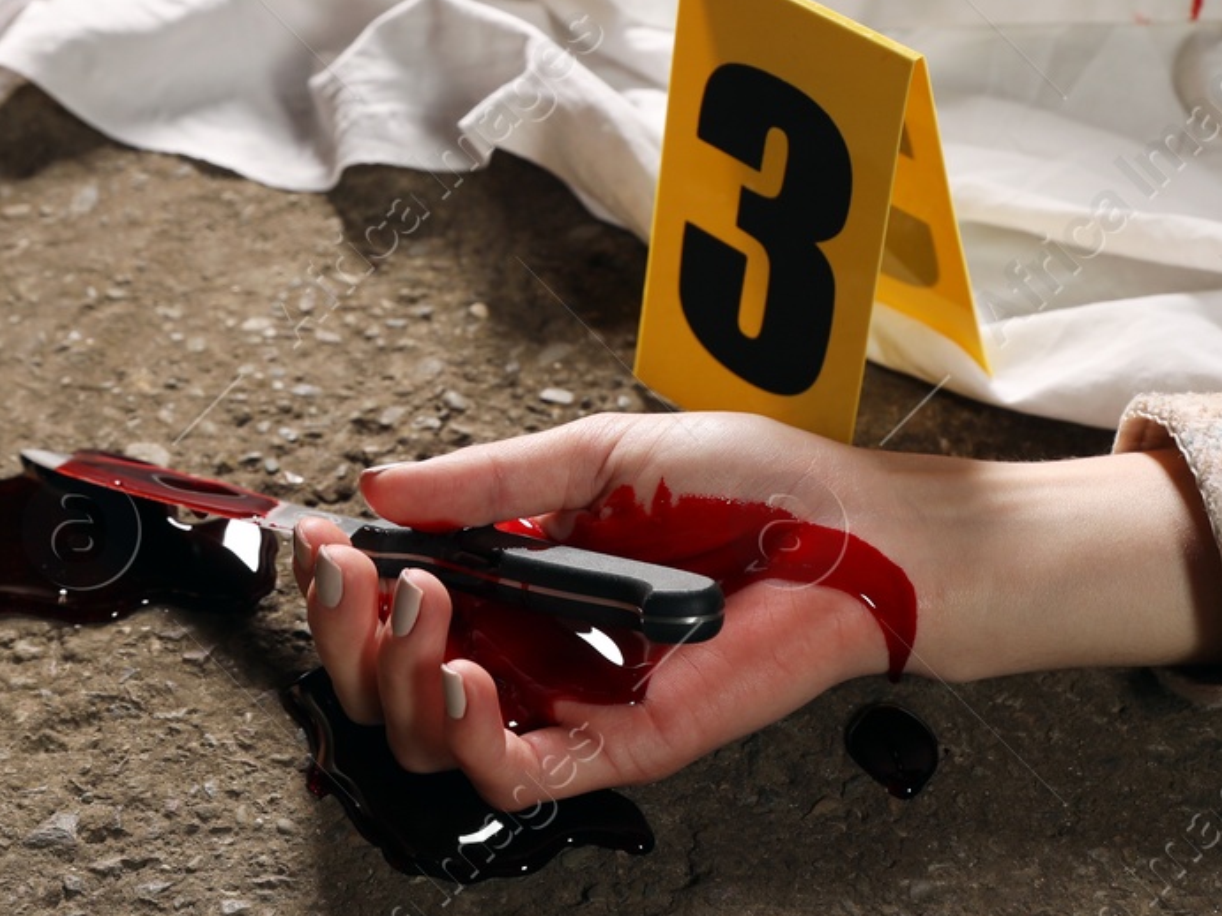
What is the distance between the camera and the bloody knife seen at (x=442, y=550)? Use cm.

63.7

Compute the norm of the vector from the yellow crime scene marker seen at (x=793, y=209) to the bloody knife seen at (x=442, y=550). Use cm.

10.7

